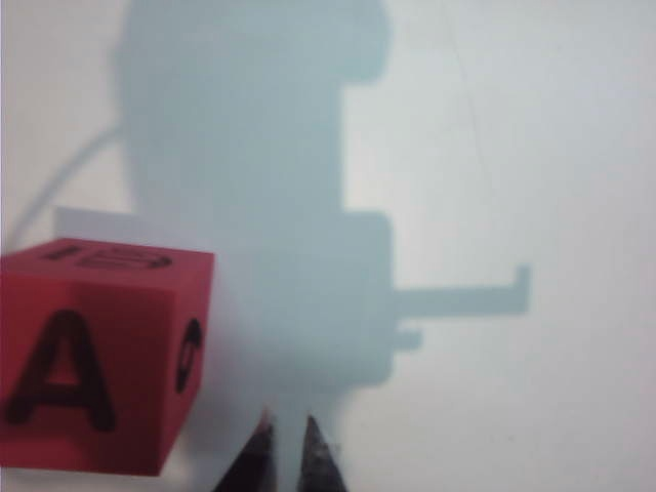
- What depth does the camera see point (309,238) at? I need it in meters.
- ~0.163 meters.
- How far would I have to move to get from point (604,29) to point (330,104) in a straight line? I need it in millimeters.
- ~97 millimeters.
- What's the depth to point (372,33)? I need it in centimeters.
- ~15.4 centimeters.
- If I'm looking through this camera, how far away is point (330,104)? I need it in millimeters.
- ~156 millimeters.
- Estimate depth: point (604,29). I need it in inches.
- ~6.3 inches.
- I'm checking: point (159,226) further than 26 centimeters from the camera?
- No.
